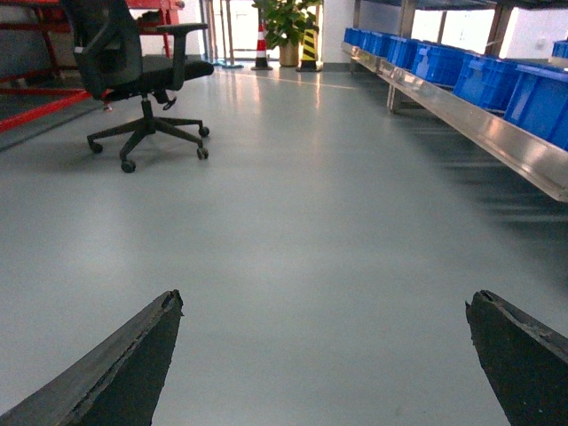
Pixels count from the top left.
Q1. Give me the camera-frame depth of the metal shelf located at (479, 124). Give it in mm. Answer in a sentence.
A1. Looking through the camera, the metal shelf located at (479, 124) is about 1158 mm away.

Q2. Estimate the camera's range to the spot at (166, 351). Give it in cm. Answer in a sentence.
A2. Measured from the camera, the spot at (166, 351) is 9.3 cm away.

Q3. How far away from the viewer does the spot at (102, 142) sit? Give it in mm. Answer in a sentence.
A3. The camera sees the spot at (102, 142) at a depth of 2028 mm.

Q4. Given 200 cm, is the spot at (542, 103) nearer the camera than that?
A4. yes

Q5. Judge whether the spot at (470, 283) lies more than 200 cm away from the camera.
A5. no

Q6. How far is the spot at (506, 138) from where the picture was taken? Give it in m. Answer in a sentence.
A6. The distance between the lens and the spot at (506, 138) is 1.021 m.

